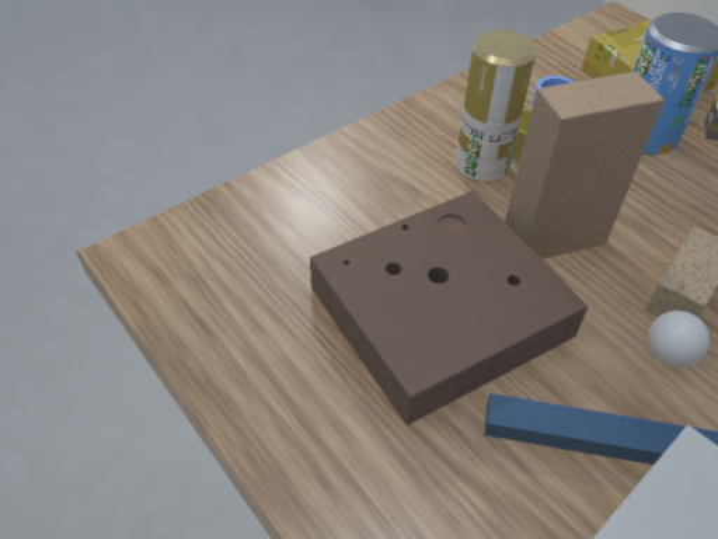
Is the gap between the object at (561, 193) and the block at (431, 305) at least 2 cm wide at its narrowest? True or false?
false

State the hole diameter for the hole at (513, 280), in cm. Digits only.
1

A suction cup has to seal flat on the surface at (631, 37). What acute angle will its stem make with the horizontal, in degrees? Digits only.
90

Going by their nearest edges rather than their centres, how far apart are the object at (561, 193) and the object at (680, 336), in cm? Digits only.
10

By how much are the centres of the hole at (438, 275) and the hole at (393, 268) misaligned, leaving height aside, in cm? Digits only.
4

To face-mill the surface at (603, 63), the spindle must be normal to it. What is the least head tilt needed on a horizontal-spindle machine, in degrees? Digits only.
0

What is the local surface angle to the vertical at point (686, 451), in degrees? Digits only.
90

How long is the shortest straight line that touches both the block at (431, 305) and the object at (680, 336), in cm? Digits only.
5

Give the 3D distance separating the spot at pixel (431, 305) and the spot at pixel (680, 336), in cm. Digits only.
18

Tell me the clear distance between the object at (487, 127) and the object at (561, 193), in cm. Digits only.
6

